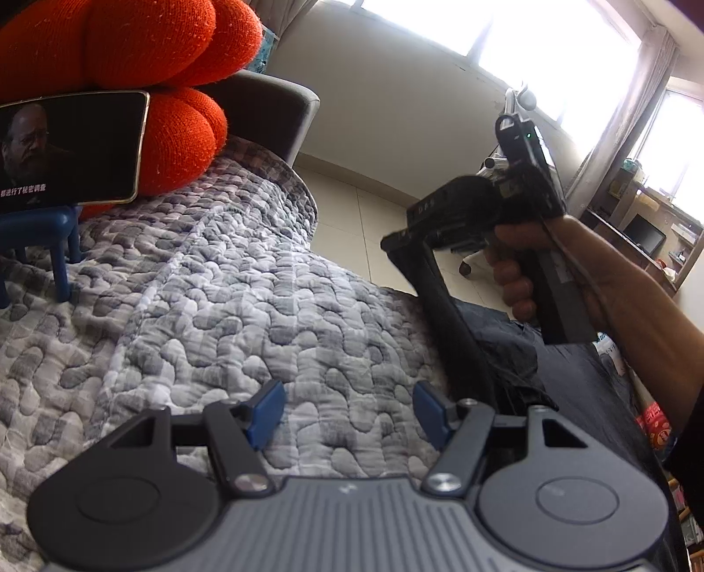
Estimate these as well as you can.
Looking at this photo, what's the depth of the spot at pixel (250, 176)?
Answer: Around 38.7 centimeters.
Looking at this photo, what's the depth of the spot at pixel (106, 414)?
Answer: Around 11.6 centimeters.
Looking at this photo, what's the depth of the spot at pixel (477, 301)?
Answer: Around 141.9 centimeters.
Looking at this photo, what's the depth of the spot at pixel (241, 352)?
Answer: Around 17.4 centimeters.
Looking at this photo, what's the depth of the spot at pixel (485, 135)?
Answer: Around 176.7 centimeters.
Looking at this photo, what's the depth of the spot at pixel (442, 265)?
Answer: Around 156.4 centimeters.
